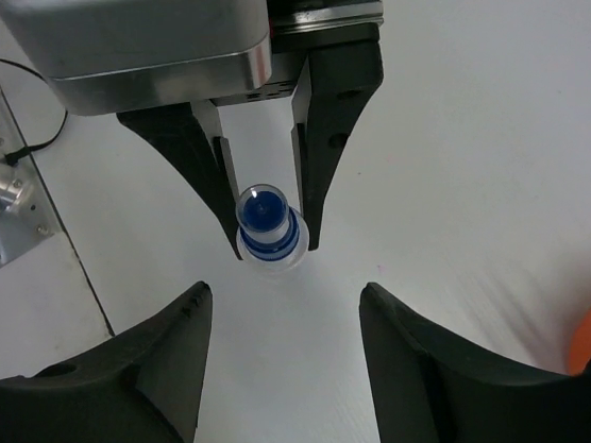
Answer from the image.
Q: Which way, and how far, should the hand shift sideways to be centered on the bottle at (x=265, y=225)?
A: 0.006 m to the left
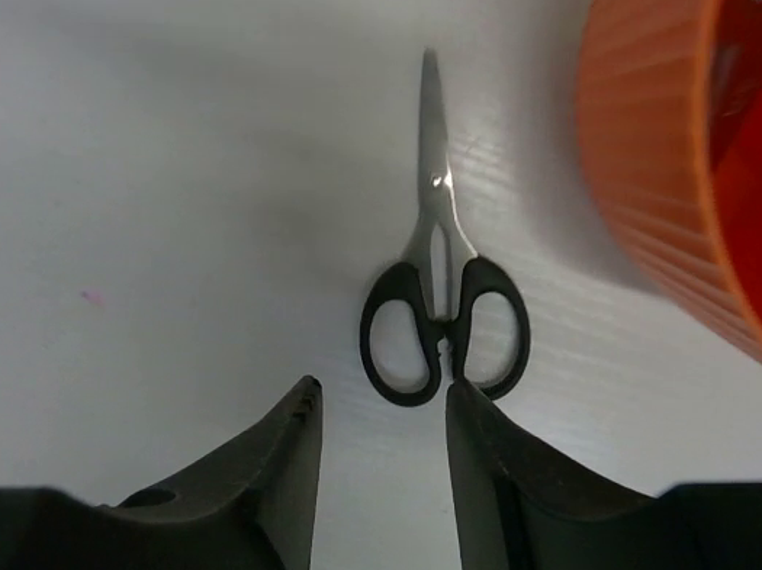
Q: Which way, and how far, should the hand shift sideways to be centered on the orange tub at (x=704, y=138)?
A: 0.057 m to the right
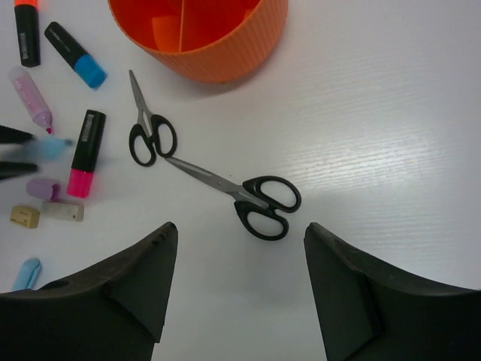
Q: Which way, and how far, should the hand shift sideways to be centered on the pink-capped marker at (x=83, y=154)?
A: 0.184 m to the left
